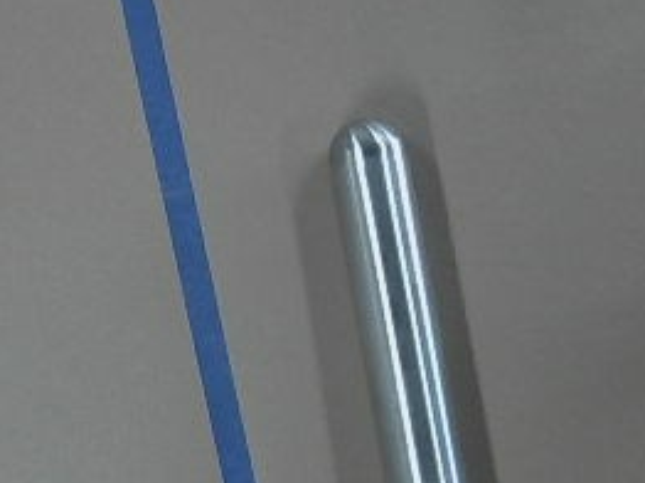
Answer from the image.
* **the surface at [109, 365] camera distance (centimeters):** 35.2
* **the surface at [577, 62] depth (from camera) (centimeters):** 36.8
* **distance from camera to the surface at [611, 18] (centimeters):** 36.9
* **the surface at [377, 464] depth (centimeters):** 36.4
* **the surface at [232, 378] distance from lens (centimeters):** 35.7
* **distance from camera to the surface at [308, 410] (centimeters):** 36.1
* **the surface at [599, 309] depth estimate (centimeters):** 37.1
